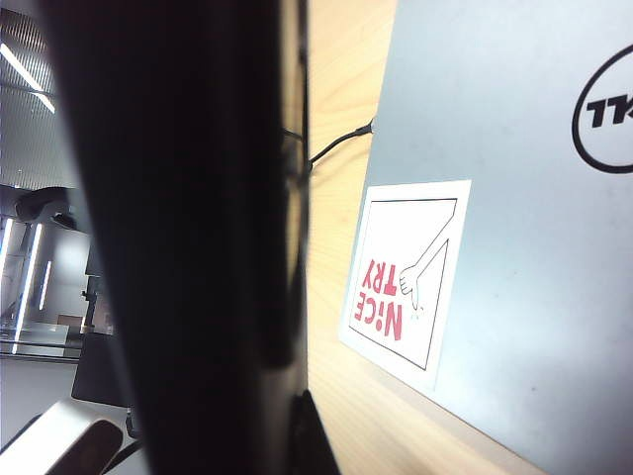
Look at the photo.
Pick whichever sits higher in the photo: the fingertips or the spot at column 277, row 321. the spot at column 277, row 321
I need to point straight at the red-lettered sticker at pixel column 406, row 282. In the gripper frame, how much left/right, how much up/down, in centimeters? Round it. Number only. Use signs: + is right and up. 5, -5
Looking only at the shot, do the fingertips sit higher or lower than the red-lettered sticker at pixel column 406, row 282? lower
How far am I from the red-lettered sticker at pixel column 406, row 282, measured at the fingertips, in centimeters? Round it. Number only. 14
